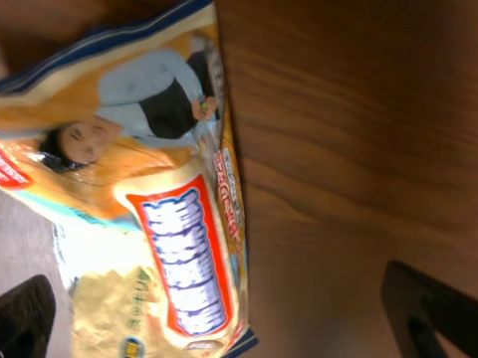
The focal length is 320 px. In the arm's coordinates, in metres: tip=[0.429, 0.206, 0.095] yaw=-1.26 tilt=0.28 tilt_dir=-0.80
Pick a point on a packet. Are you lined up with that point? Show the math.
Packet: at (96, 134)
Spot straight below the gripper: (166, 185)
Gap right in the image ≈ -0.031 m
Gap up in the image ≈ 0.041 m
Image right, in the arm's axes = (cos(yaw), sin(yaw)) = (cos(-1.26), sin(-1.26)) = (0.306, -0.952)
Image up, in the arm's axes = (-sin(yaw), cos(yaw)) = (0.952, 0.306)
Move = gap right * image right + gap up * image up = -0.031 * (0.306, -0.952) + 0.041 * (0.952, 0.306) = (0.030, 0.042) m
Target = tip + move = (0.429, 0.206) + (0.030, 0.042) = (0.459, 0.248) m
Distance to move = sqrt(0.030^2 + 0.042^2) = 0.052 m
Lined up (within 0.02 m)? 0.052 >= 0.02, so no
